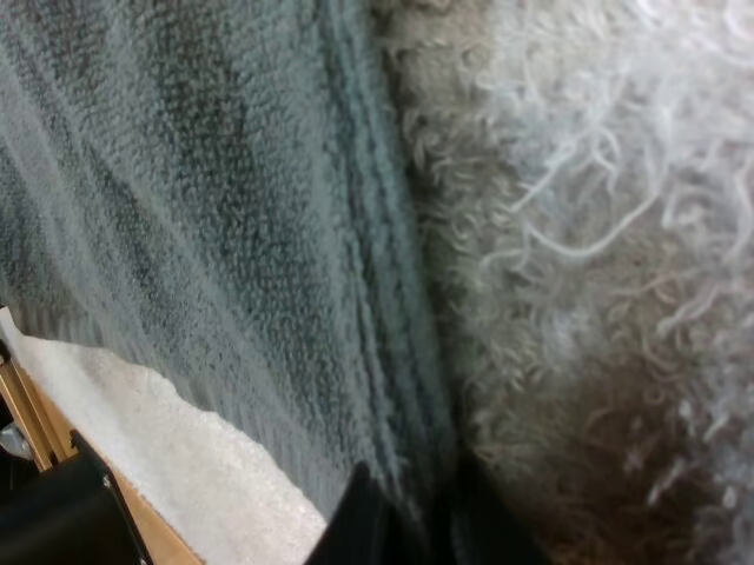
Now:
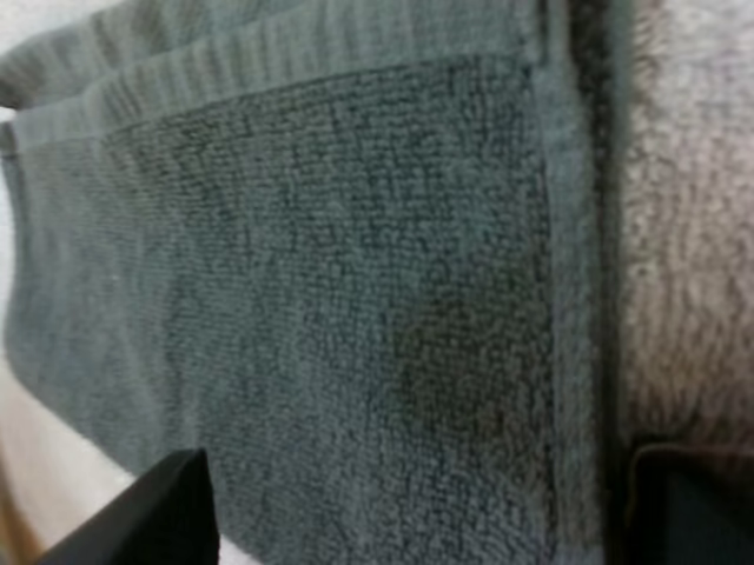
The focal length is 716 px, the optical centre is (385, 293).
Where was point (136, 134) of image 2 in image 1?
out of view
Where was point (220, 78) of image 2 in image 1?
out of view
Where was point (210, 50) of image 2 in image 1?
out of view
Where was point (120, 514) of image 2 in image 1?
on the gripper
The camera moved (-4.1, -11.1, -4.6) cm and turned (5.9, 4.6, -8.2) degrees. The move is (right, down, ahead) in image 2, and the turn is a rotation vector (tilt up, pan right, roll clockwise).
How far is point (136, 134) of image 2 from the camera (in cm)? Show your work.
In image 1: out of view, so can't triangulate
Depth by eye ≈ 17.6 cm
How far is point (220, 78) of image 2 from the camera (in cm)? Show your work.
In image 1: out of view, so can't triangulate
Depth by eye ≈ 14.5 cm
